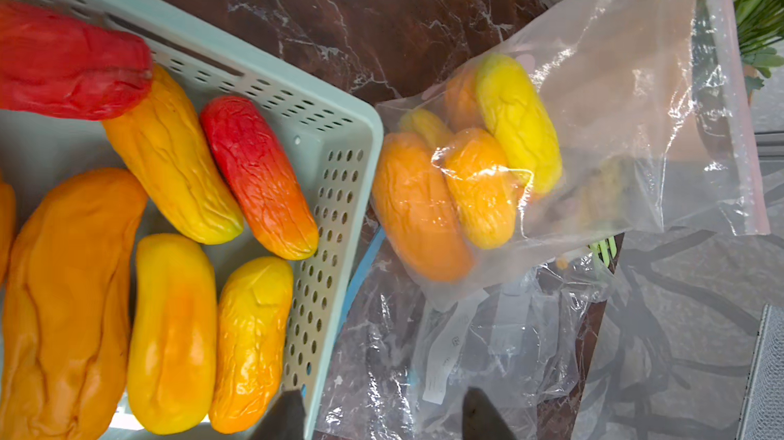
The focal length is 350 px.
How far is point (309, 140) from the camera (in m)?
0.297
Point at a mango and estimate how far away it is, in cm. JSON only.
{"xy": [253, 343], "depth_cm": 24.0}
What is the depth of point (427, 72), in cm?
36.4
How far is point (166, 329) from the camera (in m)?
0.212
